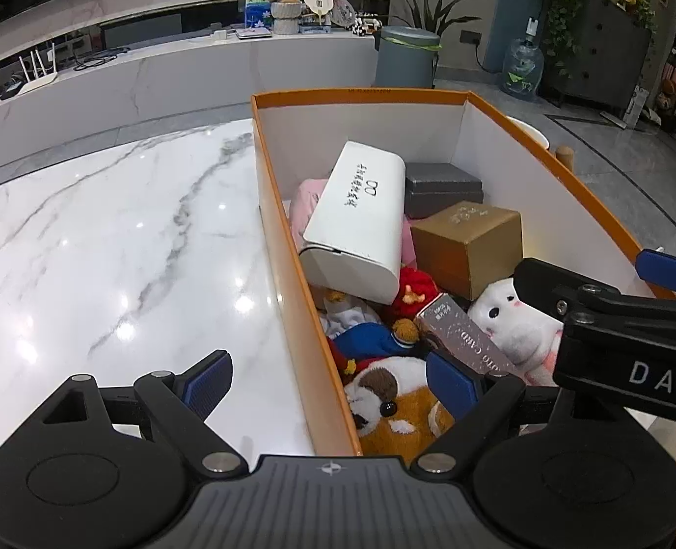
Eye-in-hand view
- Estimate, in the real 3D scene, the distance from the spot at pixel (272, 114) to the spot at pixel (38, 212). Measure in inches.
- 12.6 inches
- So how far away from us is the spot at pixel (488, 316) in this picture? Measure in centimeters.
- 22.2 centimeters
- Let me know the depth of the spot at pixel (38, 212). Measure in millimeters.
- 336 millimeters
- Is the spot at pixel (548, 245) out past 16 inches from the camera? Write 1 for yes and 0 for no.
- 0
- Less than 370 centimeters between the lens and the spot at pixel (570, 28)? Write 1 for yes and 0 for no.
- 1
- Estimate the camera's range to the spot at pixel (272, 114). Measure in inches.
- 11.6 inches
